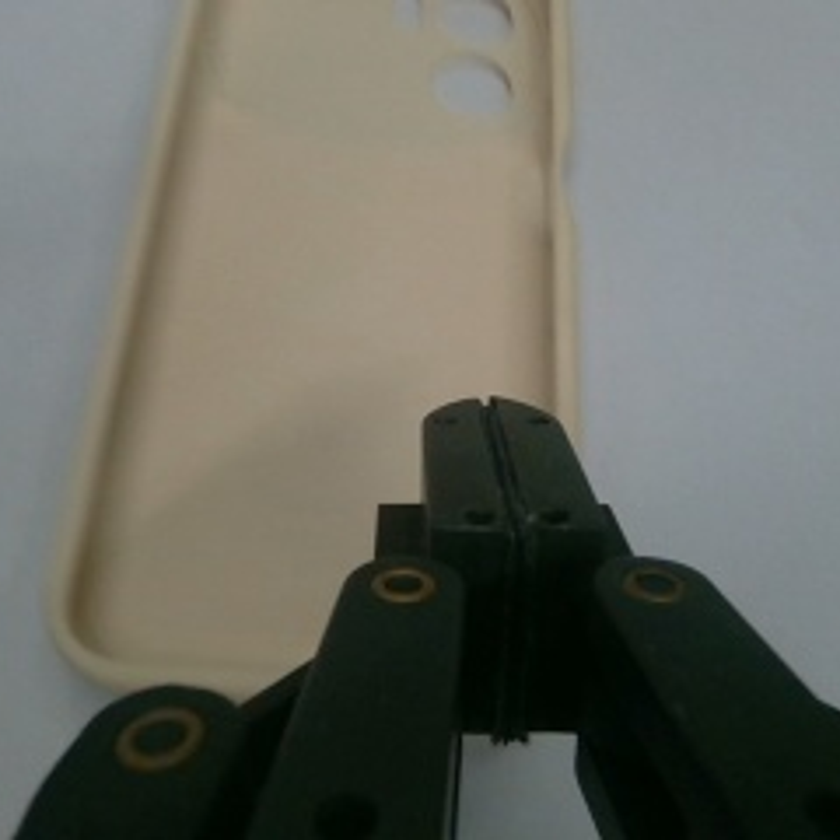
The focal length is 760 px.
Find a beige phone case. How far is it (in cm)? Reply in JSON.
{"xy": [348, 292], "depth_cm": 14.8}
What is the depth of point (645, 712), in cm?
5.9
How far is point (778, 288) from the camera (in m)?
0.16
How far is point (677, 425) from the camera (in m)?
0.14
